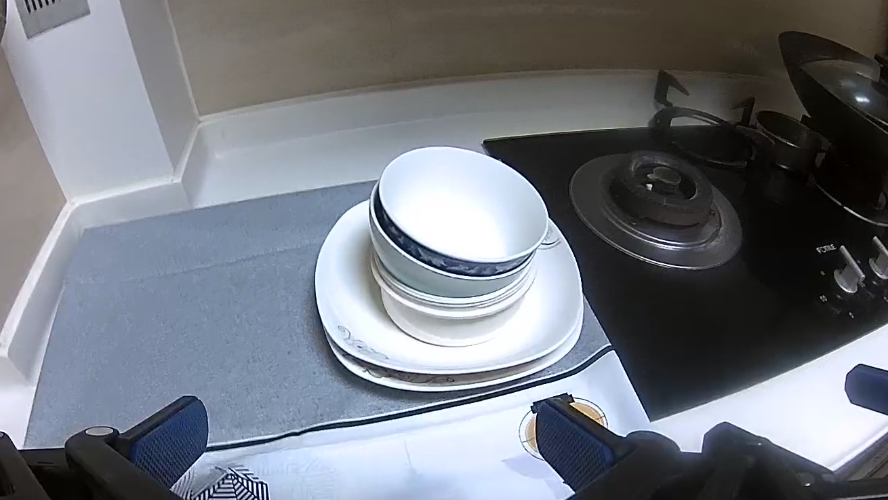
need width of the top bowl near column 474, row 217 -> 4.3 inches.
Estimate the distance between the camera and the big white plate near column 357, row 324. -> 13.7 inches.
Calculate the distance from the top bowl near column 474, row 217 to the big white plate near column 357, row 324. -> 4.3 inches.
Camera distance of the black gas hob near column 700, row 330? -> 14.3 inches.
distance from camera to the top bowl near column 474, row 217? -> 12.7 inches.
